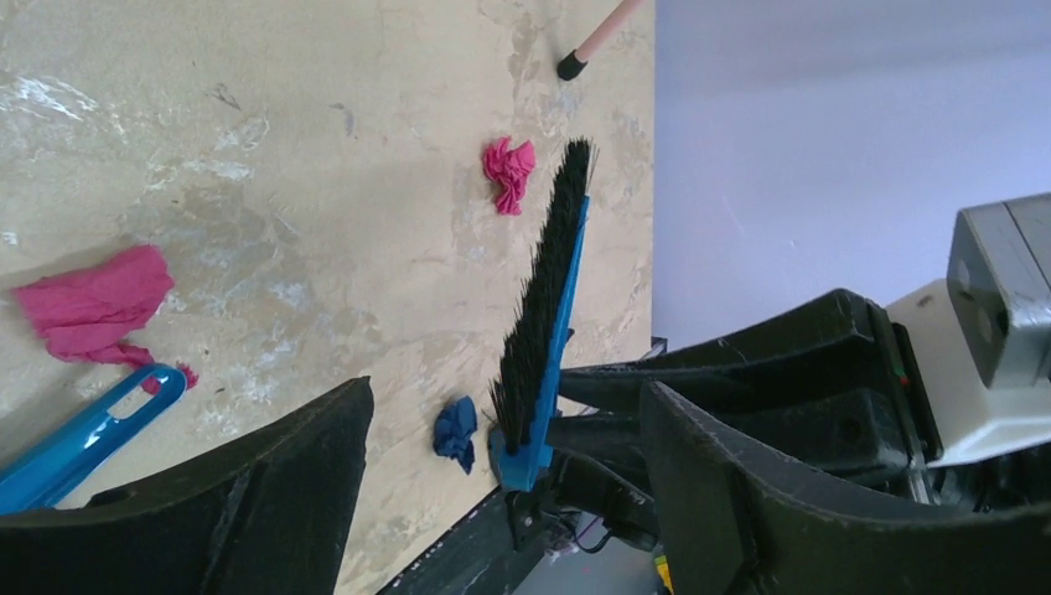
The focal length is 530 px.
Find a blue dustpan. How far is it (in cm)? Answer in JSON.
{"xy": [60, 461], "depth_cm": 20.8}
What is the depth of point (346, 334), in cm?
33.9
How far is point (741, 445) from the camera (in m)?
0.096
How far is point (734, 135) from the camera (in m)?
0.657
